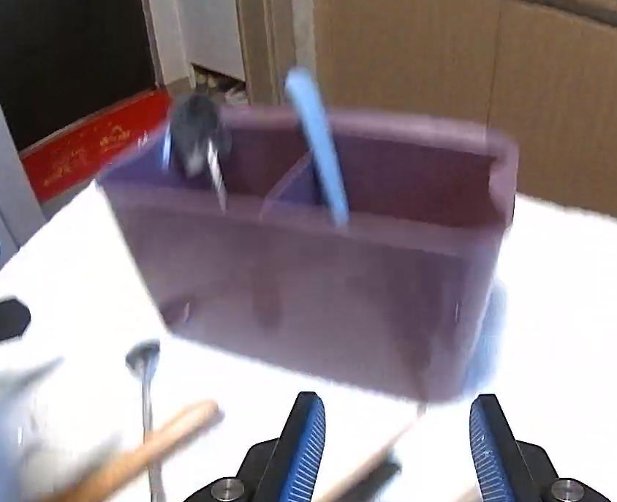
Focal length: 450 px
1. distance from camera to the purple utensil holder at pixel (320, 266)?
(a) 5 centimetres
(b) 9 centimetres
(c) 32 centimetres
(d) 17 centimetres
d
2. What's the distance from my viewpoint to the metal spoon at pixel (145, 370)?
(a) 7 centimetres
(b) 25 centimetres
(c) 14 centimetres
b
3. Which of the surface at (92, 144) and the light blue spoon at pixel (316, 148) is the camera farther from?
(a) the light blue spoon at pixel (316, 148)
(b) the surface at (92, 144)
b
4. In three-dimensional space, how far apart are the purple utensil holder at pixel (320, 266) and the surface at (59, 61)?
(a) 235 centimetres
(b) 165 centimetres
(c) 116 centimetres
(d) 82 centimetres
a
5. I want to know how far the white cloth at pixel (612, 302) is from the camera.
(a) 23 centimetres
(b) 38 centimetres
a
6. Is it the surface at (59, 61) or the dark utensil at pixel (196, 141) that's closer to the camera?
(a) the surface at (59, 61)
(b) the dark utensil at pixel (196, 141)
b
7. How far is the wooden spoon at pixel (123, 467) from me, looking through this camera?
(a) 19 centimetres
(b) 38 centimetres
a
